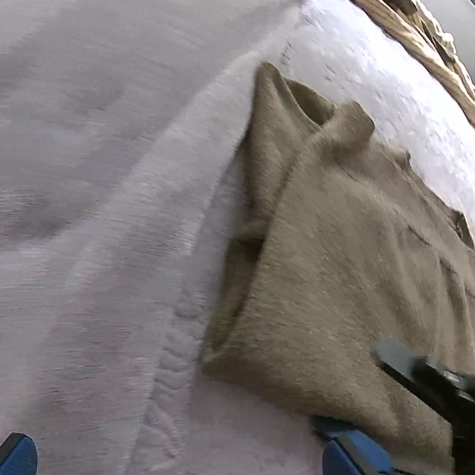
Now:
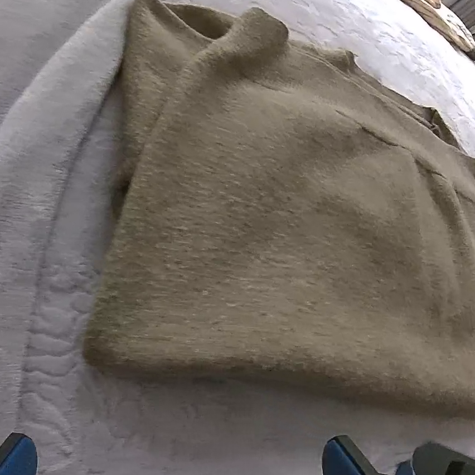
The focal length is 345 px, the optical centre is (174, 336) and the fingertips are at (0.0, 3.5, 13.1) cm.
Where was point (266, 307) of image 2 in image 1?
[334, 359]
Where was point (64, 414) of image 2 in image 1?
[175, 422]
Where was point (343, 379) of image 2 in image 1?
[371, 420]
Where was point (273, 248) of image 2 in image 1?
[346, 313]
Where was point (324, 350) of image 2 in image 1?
[361, 397]
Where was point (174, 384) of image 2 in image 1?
[264, 409]
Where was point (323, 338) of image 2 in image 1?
[361, 387]
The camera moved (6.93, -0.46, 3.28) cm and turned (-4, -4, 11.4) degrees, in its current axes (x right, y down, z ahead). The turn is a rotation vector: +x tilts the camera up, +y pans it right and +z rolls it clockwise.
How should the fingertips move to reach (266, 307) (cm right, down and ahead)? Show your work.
Same point in image 1: (334, 359)
Lens distortion: too large to triangulate
Depth by eye ≈ 15.7 cm
Right of the camera = (x − centre x) × depth / focal length = (266 − 174) × 15.7 / 345 = 4.2 cm
Down from the camera = (y − centre y) × depth / focal length = (307 − 336) × 15.7 / 345 = -1.3 cm
From the fingertips = (right, down, depth) − fingertips = (4.2, -1.3, 15.7) − (0.0, 3.5, 13.1) = (4.2, -4.8, 2.6) cm
Between the fingers? no
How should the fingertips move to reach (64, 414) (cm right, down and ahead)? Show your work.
Same point in image 1: (175, 422)
Lens distortion: small
Corrected for the turn = (175, 422) rotated by (4, 4, -11.4) degrees = (213, 393)
Disparity in x = 213 − 64 = 149 px
Pixels from centre = 213 − 174 = 39 px
Depth = (focal length × move right − pixels from centre × move ahead) / disparity = (345 × 6.93 − 39 × 3.28) / 149 = (2390.85 − 127.92) / 149 = 2262.93 / 149 = 15.2 cm
Right of the camera ≈ -5.1 cm
Down from the camera ≈ 3.6 cm
From the fingertips = (right, down, depth) − fingertips = (-5.1, 3.6, 15.2) − (0.0, 3.5, 13.1) = (-5.1, 0.1, 2.1) cm
Between the fingers? no
